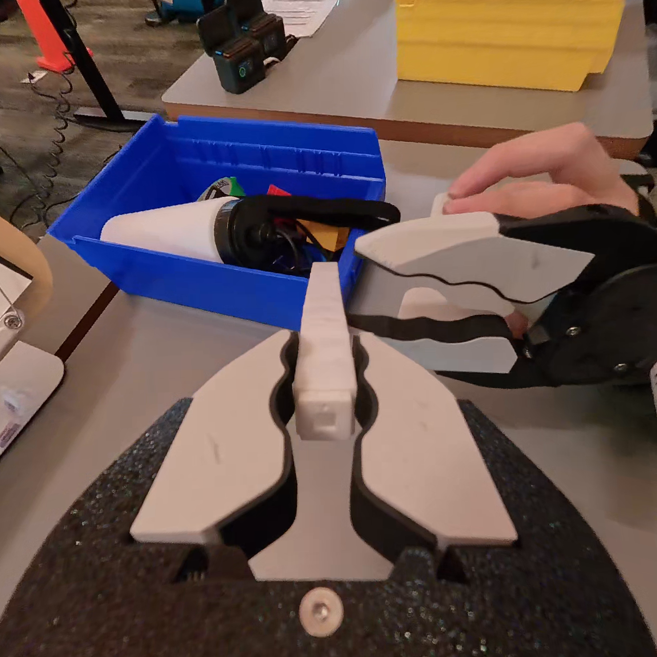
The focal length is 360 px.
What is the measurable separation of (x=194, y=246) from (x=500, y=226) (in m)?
0.265

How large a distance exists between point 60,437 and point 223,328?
195 millimetres

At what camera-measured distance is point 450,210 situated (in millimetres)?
176

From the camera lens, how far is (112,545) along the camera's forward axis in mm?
56

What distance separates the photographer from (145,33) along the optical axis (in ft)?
9.524

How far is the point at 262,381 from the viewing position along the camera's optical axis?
98 mm

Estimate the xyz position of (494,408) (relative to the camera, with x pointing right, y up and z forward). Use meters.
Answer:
(0.150, -0.075, 0.320)

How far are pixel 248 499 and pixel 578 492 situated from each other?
1.034 ft

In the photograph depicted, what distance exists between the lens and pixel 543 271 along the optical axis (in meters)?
0.152

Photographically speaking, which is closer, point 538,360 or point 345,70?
point 538,360

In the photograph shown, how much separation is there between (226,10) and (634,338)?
30.18 inches

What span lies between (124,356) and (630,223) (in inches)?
16.99

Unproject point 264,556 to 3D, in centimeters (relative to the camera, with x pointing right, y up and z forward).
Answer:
(-5.2, -18.5, 26.8)

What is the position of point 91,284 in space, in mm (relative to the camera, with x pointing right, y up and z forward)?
(-304, 51, 463)

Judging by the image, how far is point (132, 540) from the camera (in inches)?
2.26

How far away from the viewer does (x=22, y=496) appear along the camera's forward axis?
31.4 cm

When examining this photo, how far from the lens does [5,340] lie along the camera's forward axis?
29.1 cm

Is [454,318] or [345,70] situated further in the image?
[345,70]

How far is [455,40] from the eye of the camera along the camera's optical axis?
561 millimetres

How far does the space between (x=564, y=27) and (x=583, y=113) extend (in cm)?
10.4
